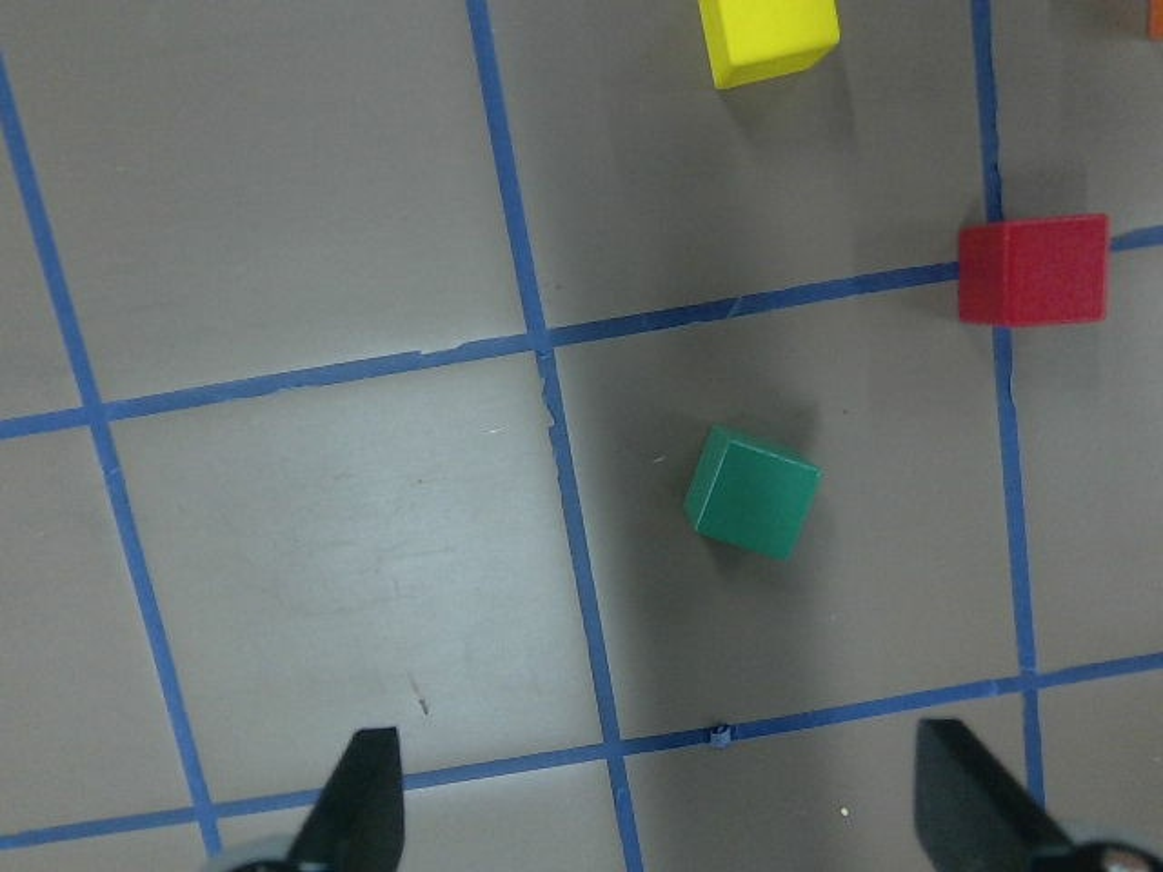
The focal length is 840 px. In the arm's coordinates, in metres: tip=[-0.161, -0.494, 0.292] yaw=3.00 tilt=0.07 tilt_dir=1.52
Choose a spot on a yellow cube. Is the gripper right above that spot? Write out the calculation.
Yellow cube: at (756, 37)
Where the gripper would land: (606, 450)
Error right in the image ≈ 0.067 m
Error up in the image ≈ 0.194 m
Image right, in the arm's axes = (cos(yaw), sin(yaw)) = (cos(3.00), sin(3.00)) = (-0.990, 0.141)
Image up, in the arm's axes = (-sin(yaw), cos(yaw)) = (-0.141, -0.990)
Move = error right · image right + error up · image up = 0.067 · (-0.990, 0.141) + 0.194 · (-0.141, -0.990) = (-0.094, -0.183) m
Target = tip + move = (-0.161, -0.494) + (-0.094, -0.183) = (-0.255, -0.677) m
Distance to move = √((-0.094)² + (-0.183)²) = 0.206 m
Lined up (within 0.02 m)? 0.206 ≥ 0.02, so no
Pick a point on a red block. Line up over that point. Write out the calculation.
Red block: at (1031, 273)
Where the gripper would land: (606, 450)
Error right in the image ≈ 0.196 m
Error up in the image ≈ 0.091 m
Image right, in the arm's axes = (cos(yaw), sin(yaw)) = (cos(3.00), sin(3.00)) = (-0.990, 0.141)
Image up, in the arm's axes = (-sin(yaw), cos(yaw)) = (-0.141, -0.990)
Move = error right · image right + error up · image up = 0.196 · (-0.990, 0.141) + 0.091 · (-0.141, -0.990) = (-0.207, -0.062) m
Target = tip + move = (-0.161, -0.494) + (-0.207, -0.062) = (-0.368, -0.556) m
Distance to move = √((-0.207)² + (-0.062)²) = 0.216 m
Lined up before moving (within 0.02 m)? 0.216 ≥ 0.02, so no
